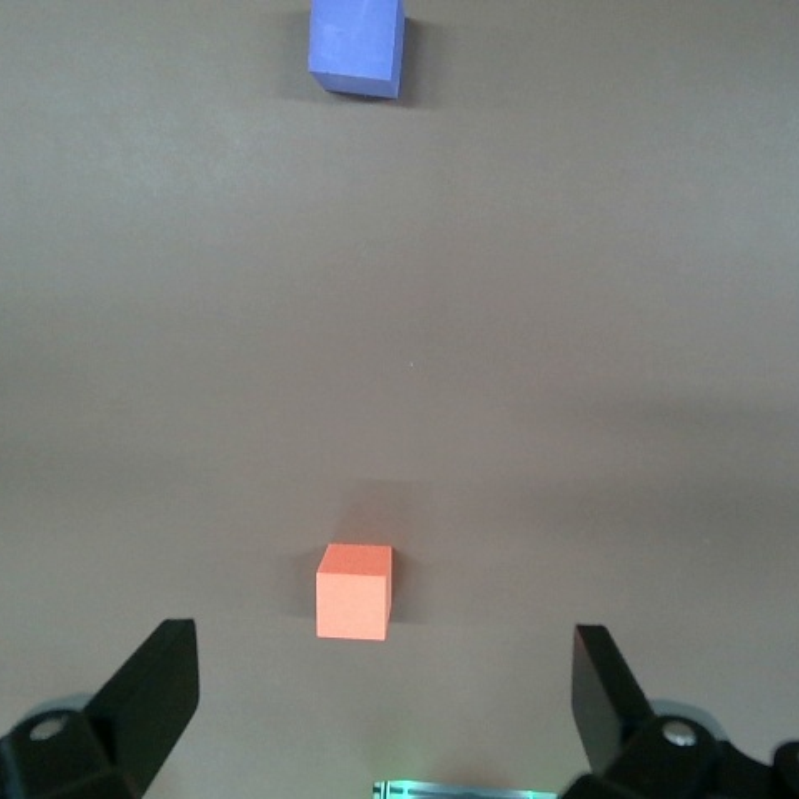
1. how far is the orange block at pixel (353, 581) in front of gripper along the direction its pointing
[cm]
38.2 cm along the approach axis.
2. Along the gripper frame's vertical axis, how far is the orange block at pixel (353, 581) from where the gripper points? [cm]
Shift 14.1 cm down.
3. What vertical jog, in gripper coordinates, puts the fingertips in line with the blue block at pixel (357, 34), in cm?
It's 28.1 cm up in the gripper's frame.
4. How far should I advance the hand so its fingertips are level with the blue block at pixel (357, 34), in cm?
Something like 31.5 cm.
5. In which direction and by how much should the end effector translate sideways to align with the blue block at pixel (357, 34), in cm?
From here, 3.9 cm to the left.
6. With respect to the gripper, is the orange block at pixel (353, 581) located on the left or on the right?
Left.
